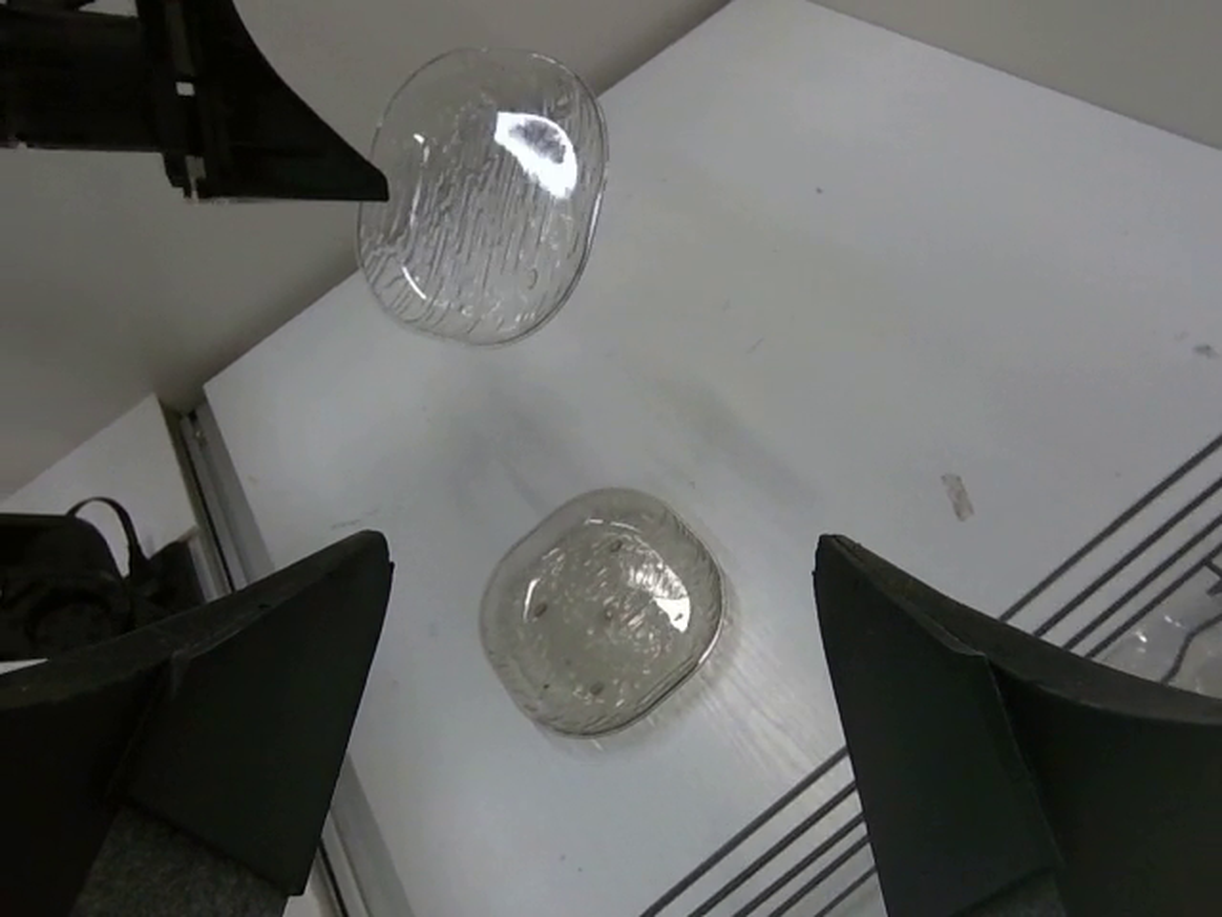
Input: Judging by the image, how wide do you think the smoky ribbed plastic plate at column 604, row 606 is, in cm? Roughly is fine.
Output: Somewhere near 15 centimeters.
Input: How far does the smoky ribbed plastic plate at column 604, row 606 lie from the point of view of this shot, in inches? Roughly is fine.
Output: About 18 inches.
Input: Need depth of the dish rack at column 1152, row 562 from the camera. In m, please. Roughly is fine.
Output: 0.38 meters, roughly.
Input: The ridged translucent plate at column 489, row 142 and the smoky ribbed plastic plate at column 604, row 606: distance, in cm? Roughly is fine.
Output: Close to 27 centimeters.
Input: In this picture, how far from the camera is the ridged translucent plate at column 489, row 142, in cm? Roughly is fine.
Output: 38 centimeters from the camera.
